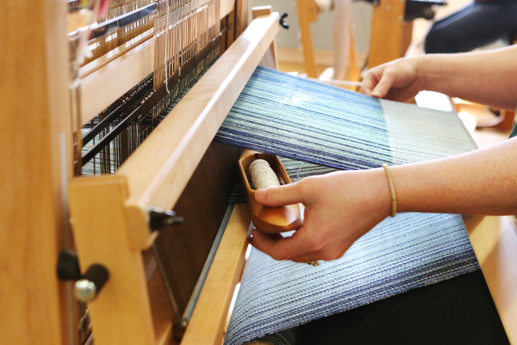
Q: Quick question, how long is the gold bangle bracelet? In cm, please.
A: 6.2 centimetres
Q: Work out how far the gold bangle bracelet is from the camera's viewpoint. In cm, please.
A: 82.0 centimetres
